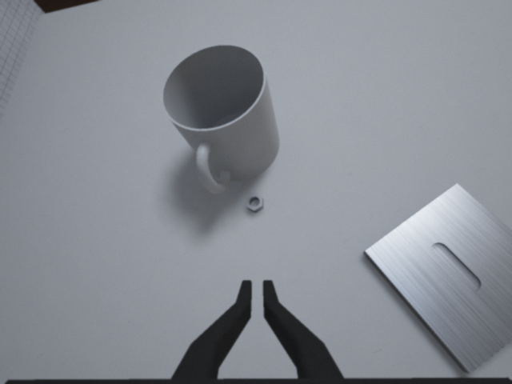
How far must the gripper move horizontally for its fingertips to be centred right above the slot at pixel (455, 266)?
around 5.5 inches
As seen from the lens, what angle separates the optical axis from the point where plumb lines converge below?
around 25 degrees
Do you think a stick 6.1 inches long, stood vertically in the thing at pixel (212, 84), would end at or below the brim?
no
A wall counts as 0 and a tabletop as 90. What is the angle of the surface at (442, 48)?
around 90 degrees
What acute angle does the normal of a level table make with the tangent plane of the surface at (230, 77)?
around 0 degrees
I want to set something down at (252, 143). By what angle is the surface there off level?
around 89 degrees
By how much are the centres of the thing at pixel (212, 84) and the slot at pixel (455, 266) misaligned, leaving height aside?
around 9.0 inches
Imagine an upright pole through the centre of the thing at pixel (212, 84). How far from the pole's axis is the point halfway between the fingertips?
around 6.7 inches
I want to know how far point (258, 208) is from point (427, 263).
around 6.0 inches
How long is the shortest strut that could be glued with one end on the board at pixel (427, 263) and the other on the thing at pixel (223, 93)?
around 4.9 inches
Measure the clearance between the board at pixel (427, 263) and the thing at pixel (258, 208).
around 4.0 inches
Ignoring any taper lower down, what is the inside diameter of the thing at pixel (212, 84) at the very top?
around 3.4 inches
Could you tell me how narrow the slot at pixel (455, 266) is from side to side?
around 0.5 inches
